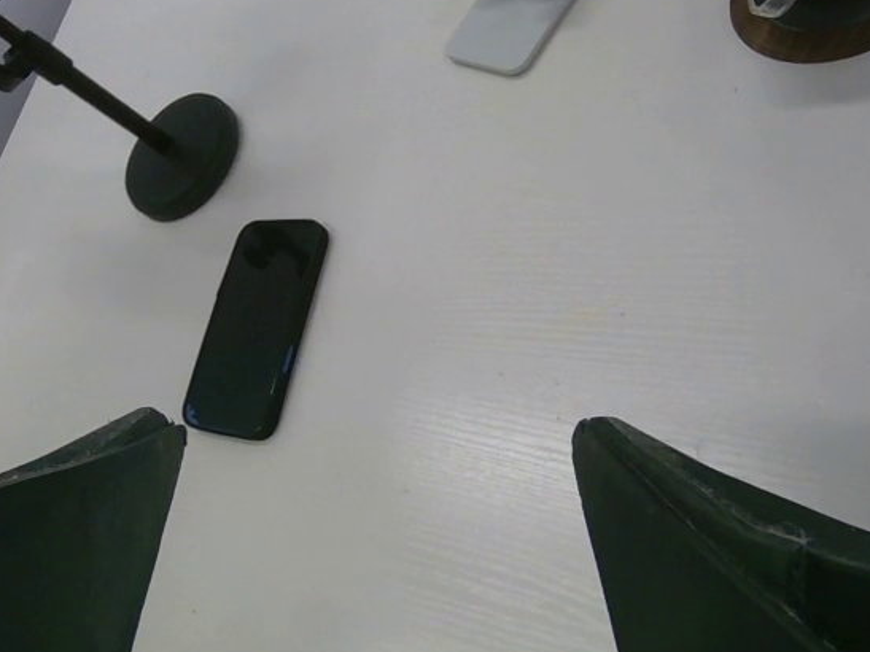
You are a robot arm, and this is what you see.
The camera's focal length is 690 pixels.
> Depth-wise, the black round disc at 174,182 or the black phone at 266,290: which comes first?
The black phone
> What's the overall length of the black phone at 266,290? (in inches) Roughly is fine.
~6 in
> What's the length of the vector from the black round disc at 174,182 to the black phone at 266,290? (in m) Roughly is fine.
~0.15 m
